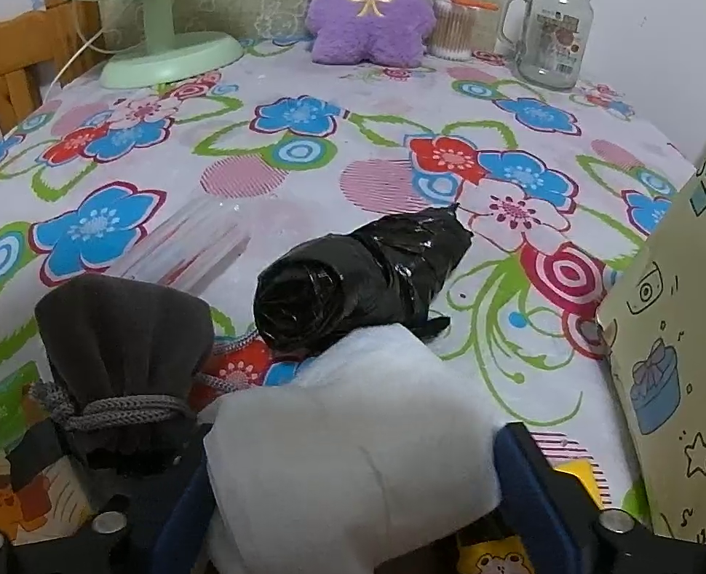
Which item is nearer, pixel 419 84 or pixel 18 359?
pixel 18 359

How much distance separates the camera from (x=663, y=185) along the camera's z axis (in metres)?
0.303

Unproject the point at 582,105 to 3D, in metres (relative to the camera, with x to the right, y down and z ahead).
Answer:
(0.252, -0.205, 0.422)

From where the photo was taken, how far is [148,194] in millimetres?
250

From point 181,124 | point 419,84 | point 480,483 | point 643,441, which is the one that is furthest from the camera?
point 419,84

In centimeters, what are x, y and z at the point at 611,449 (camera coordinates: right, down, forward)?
(9.8, 6.0, 14.2)

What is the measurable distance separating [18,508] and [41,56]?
672 millimetres

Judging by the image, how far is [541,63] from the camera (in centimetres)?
42.5

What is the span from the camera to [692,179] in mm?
123

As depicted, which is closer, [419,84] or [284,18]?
[419,84]

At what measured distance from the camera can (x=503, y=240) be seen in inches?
8.98

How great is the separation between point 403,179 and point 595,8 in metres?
0.509

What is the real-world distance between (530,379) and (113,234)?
8.64 inches

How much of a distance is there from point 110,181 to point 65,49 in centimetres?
42.9

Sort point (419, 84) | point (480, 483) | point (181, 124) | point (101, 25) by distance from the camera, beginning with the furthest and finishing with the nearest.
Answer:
1. point (101, 25)
2. point (419, 84)
3. point (181, 124)
4. point (480, 483)

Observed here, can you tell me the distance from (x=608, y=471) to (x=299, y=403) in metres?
0.118

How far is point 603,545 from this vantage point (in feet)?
0.200

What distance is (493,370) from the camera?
168mm

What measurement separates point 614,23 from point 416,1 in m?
0.330

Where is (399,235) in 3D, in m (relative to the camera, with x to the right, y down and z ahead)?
(0.019, -0.021, 0.180)

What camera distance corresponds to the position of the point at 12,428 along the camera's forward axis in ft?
0.367

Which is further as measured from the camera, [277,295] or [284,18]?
[284,18]

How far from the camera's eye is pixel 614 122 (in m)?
0.396
